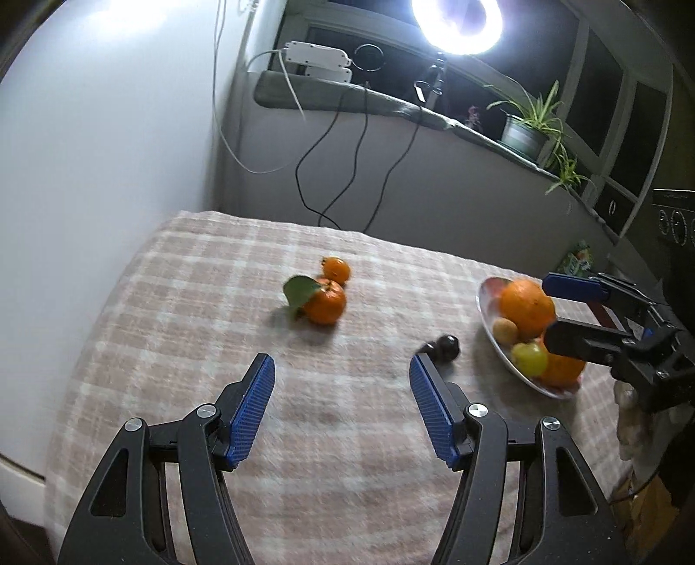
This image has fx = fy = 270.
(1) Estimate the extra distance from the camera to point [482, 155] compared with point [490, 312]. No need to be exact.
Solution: 26 centimetres
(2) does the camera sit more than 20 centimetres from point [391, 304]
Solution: yep
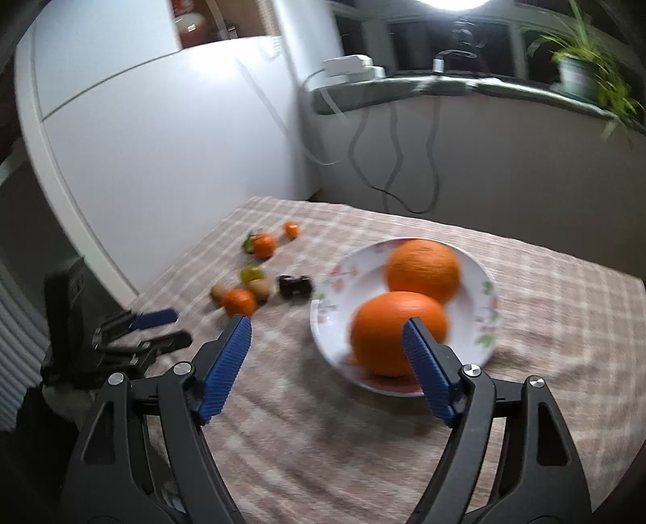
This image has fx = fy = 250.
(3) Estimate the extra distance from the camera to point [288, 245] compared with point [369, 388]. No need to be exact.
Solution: 22 centimetres
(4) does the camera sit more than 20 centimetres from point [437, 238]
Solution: yep
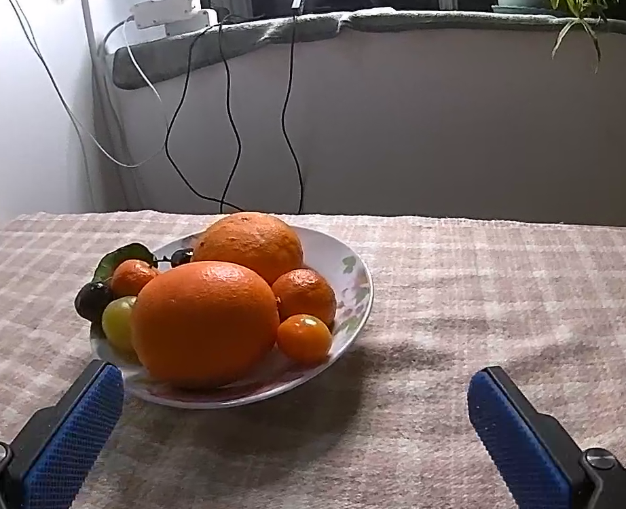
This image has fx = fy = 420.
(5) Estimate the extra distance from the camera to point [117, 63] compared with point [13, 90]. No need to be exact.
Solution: 15 centimetres
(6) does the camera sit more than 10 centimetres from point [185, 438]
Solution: yep
